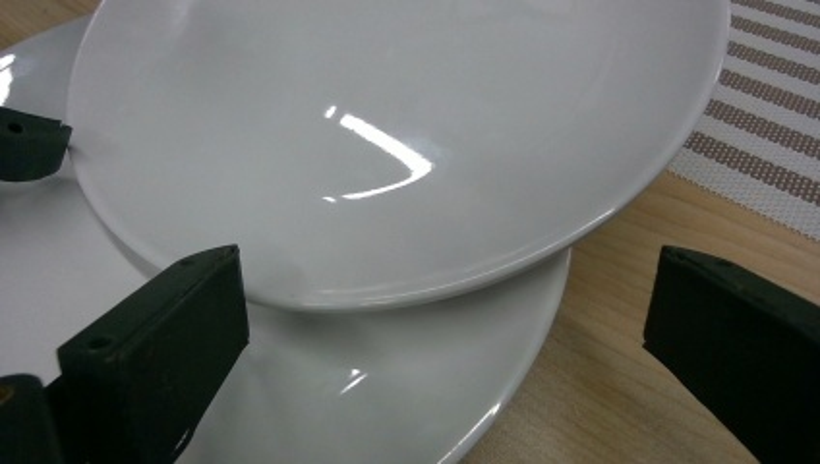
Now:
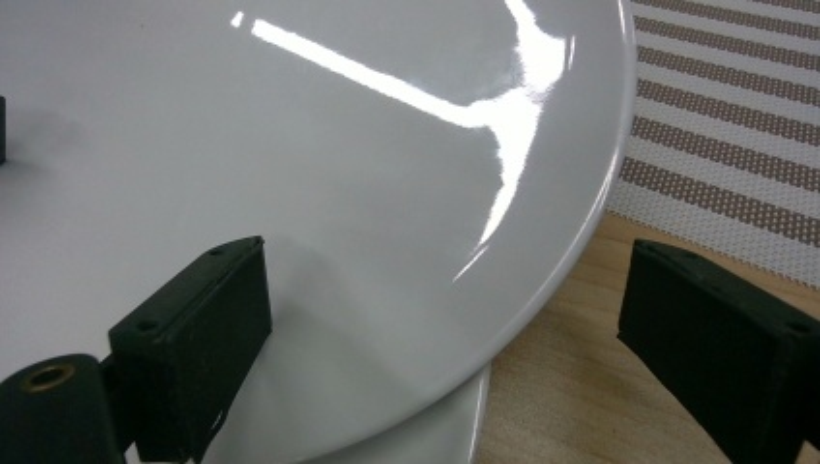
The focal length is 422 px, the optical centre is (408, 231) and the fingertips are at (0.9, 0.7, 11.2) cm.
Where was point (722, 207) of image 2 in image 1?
[799, 191]
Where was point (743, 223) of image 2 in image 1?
[819, 207]
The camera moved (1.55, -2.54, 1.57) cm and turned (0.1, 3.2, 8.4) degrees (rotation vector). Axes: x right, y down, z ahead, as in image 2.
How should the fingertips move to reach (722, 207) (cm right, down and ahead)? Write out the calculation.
Match in image 1: (799, 191)
Lens distortion: small
Corrected for the turn = (799, 191) rotated by (-0.1, -3.2, -8.4) degrees = (748, 141)
Parallax in y = 141 - 207 = -66 px
Pixels from centre = 141 - 231 = -90 px
Depth = (focal length * move down - pixels from centre * move ahead) / parallax = (422 * (-2.54) - (-90) * 1.57) / (-66) = (-1071.88 - (-141.3)) / (-66) = -930.58 / (-66) = 14.1 cm
Right of the camera = (x - centre x) * depth / focal length = (722 - 408) * 14.1 / 422 = 10.5 cm
Down from the camera = (y - centre y) * depth / focal length = (207 - 231) * 14.1 / 422 = -0.8 cm
From the fingertips = (right, down, depth) - fingertips = (10.5, -0.8, 14.1) - (0.9, 0.7, 11.2) = (9.6, -1.5, 2.9) cm
Between the fingers? no
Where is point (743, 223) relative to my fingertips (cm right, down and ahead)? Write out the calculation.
Match in image 1: (819, 207)
Lens distortion: small
Corrected for the turn = (819, 207) rotated by (-0.1, -3.2, -8.4) degrees = (768, 154)
Parallax in y = 154 - 223 = -69 px
Pixels from centre = 154 - 231 = -77 px
Depth = (focal length * move down - pixels from centre * move ahead) / parallax = (422 * (-2.54) - (-77) * 1.57) / (-69) = (-1071.88 - (-120.89)) / (-69) = -950.99 / (-69) = 13.8 cm
Right of the camera: about 11.1 cm
Down from the camera: about -0.3 cm
From the fingertips = (right, down, depth) - fingertips = (11.1, -0.3, 13.8) - (0.9, 0.7, 11.2) = (10.2, -1.0, 2.6) cm
Between the fingers? no
